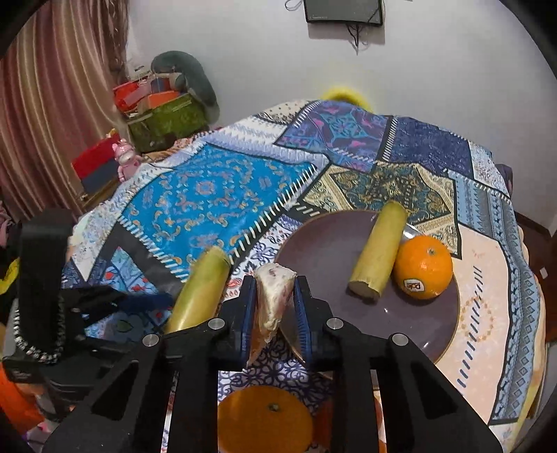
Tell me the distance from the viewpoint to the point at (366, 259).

The point at (366, 259) sits about 17.6 cm away.

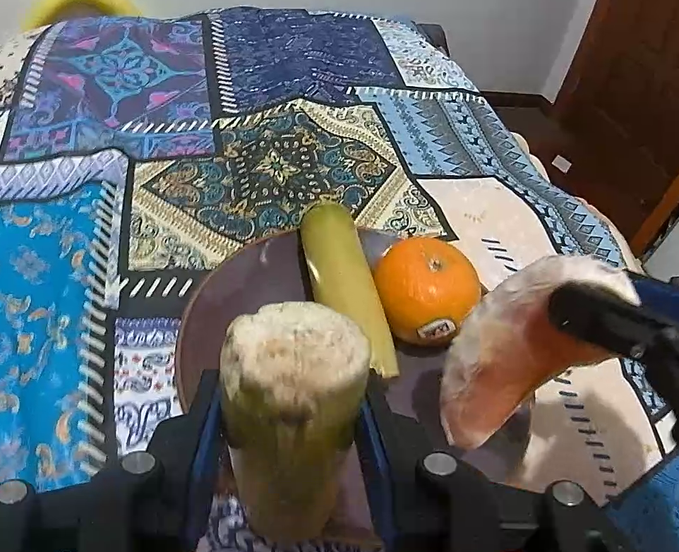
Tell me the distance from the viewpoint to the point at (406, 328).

The point at (406, 328) sits about 22.7 cm away.

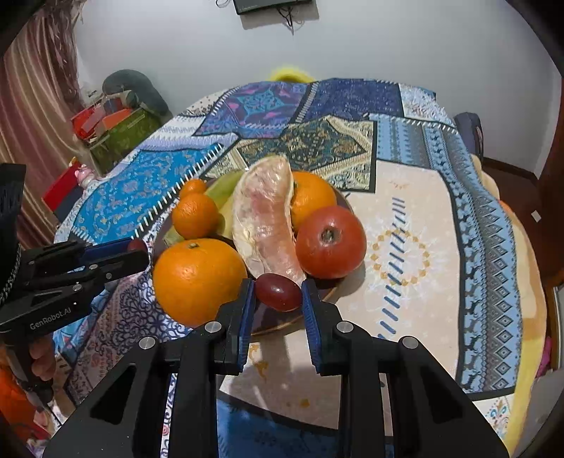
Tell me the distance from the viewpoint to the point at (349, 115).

The point at (349, 115) sits about 32.8 cm away.

